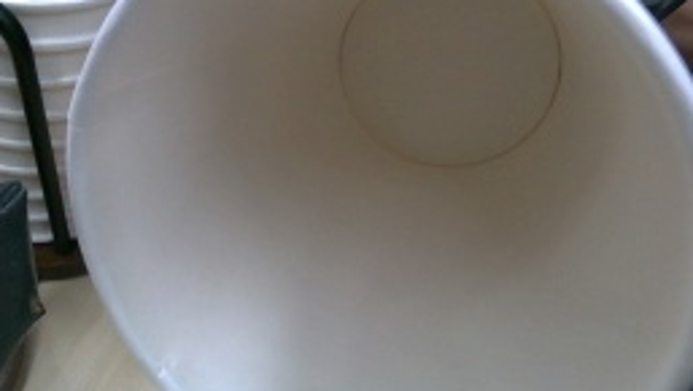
Between pixel (664, 370) and pixel (47, 281), the one that comes first in depth is pixel (664, 370).
Taking depth into account, pixel (192, 386) and pixel (192, 114) are 4.2cm apart.
The depth at pixel (192, 386) is 8.9cm.
The straight-line distance between pixel (79, 179) and pixel (664, 370) is 7.1cm.
Seen from the camera, pixel (76, 289) lies at a depth of 23.2cm.
